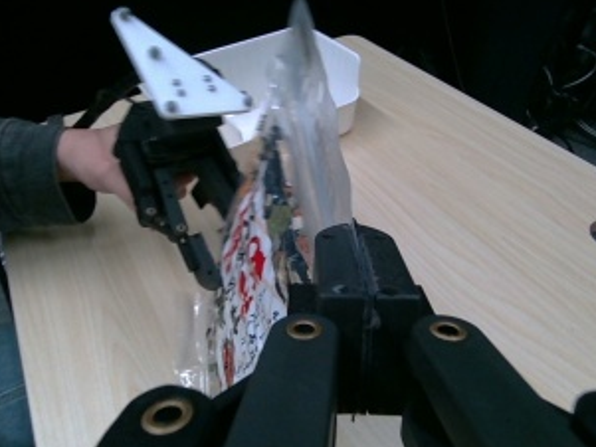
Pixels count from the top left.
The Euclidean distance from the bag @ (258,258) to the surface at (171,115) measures 13.3 cm.
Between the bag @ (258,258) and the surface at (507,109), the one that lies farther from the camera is the surface at (507,109).
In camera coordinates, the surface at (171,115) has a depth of 25.9 cm.
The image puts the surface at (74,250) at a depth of 43.2 cm.
